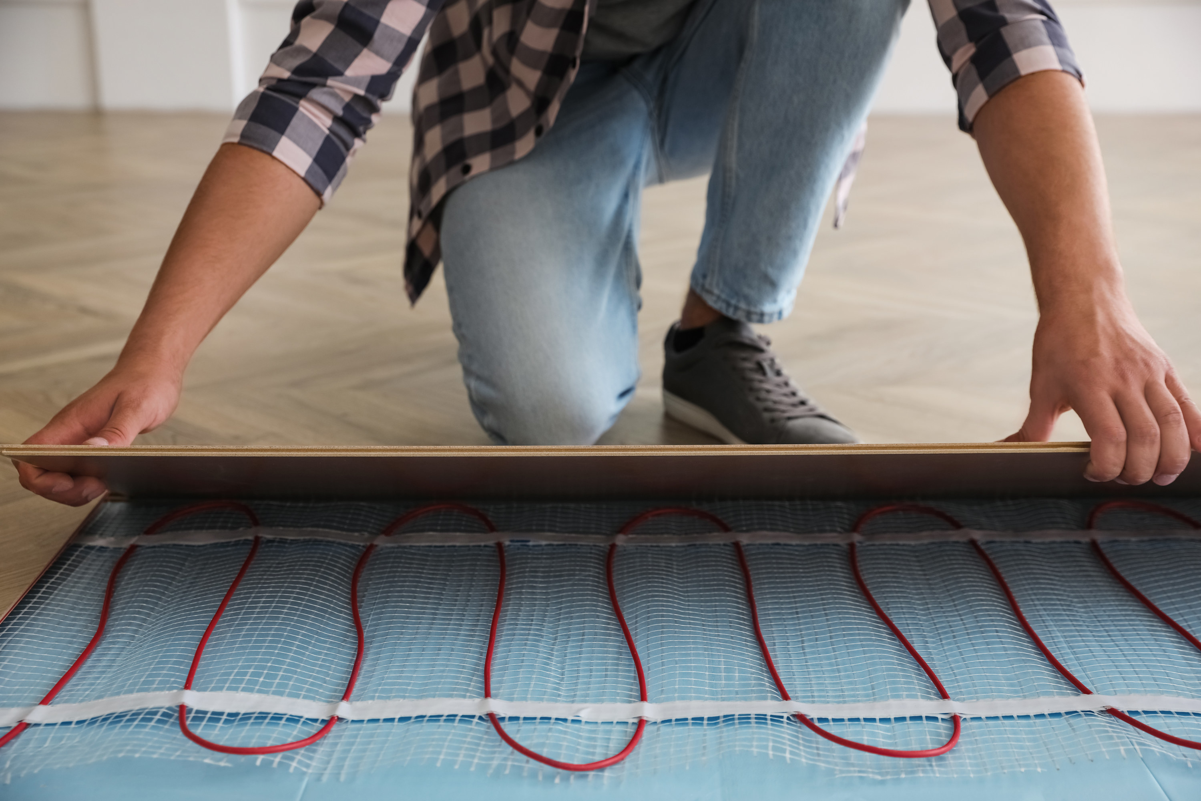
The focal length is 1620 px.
Before I do anything, I need to know how wide the gray sneaker at pixel (740, 392) is. (Unit: feet) Answer in JSON. -> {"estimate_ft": 0.3}
Let me know the depth of the gray sneaker at pixel (740, 392). (Unit: feet) Answer in JSON. -> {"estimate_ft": 4.9}
